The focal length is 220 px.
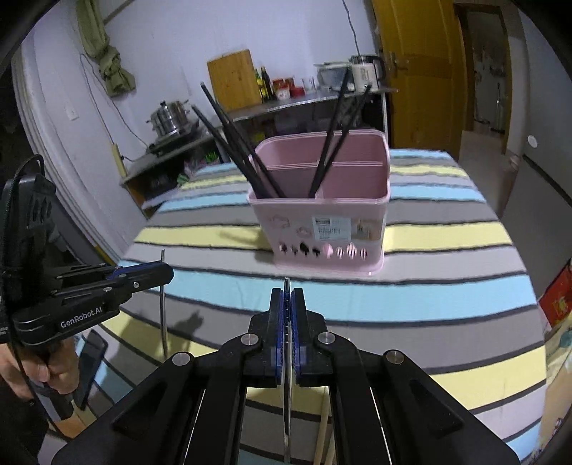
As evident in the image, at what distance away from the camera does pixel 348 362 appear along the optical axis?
6.4 centimetres

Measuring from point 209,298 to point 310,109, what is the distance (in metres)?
1.549

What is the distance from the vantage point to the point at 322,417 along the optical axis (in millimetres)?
152

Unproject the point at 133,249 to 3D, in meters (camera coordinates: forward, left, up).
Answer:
(0.412, 0.340, -0.021)

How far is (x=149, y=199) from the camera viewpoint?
51.35 inches

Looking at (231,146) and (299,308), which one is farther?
(231,146)

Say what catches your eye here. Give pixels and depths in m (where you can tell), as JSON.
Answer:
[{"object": "yellow door", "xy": [421, 71]}, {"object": "pink utensil basket", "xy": [321, 215], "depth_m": 0.209}]

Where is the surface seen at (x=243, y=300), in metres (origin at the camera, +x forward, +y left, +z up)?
(0.265, 0.052, -0.076)

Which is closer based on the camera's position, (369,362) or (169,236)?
(369,362)

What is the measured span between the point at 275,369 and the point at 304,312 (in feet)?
0.112

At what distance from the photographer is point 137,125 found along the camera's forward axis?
124.4cm

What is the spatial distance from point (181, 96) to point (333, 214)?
1643mm

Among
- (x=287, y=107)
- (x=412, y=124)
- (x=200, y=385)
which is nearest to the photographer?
(x=200, y=385)

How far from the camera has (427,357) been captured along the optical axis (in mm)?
159

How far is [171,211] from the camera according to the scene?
1.565 ft

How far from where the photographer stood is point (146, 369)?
216 millimetres

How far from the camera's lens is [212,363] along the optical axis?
0.068 m

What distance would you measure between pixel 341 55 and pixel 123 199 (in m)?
1.820
